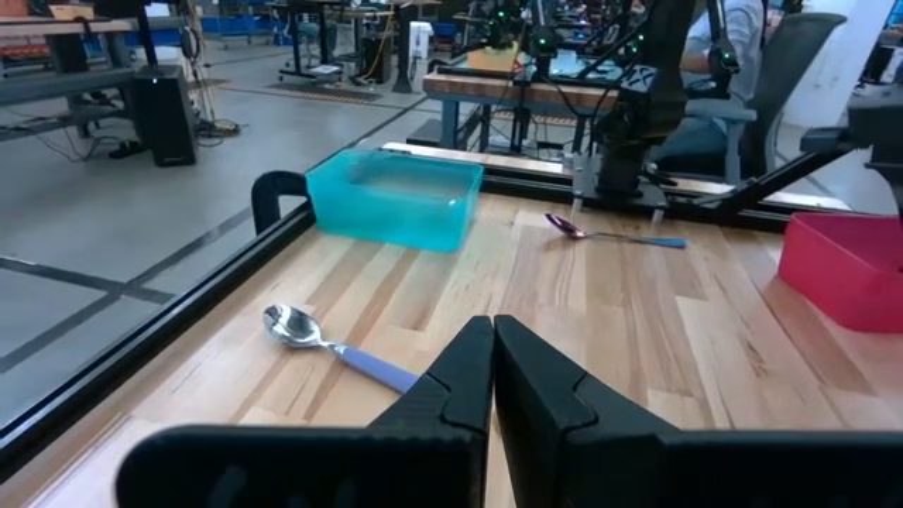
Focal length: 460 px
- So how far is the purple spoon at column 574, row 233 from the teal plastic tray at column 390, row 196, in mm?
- About 229 mm, straight-line.
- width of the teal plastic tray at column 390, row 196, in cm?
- Best guess: 18.6 cm.
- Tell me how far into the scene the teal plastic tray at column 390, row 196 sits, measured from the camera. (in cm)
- Close to 49.6 cm.
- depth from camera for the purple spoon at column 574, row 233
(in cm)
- That's 55.9 cm.
